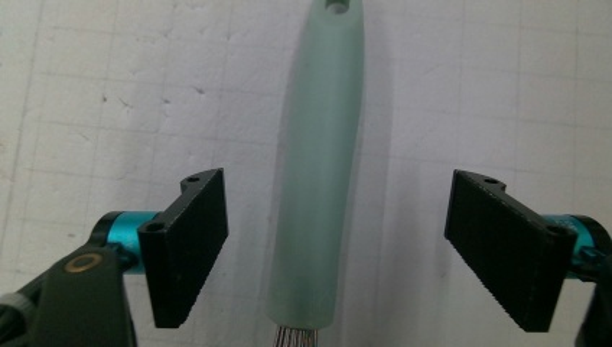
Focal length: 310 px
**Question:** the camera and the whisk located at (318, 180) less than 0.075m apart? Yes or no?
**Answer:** no

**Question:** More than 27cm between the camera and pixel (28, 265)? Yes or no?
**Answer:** no

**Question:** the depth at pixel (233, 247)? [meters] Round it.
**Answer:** 0.12m or so.

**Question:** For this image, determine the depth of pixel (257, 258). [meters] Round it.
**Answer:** 0.12m.

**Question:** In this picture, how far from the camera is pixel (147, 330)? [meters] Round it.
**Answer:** Estimated at 0.11m.

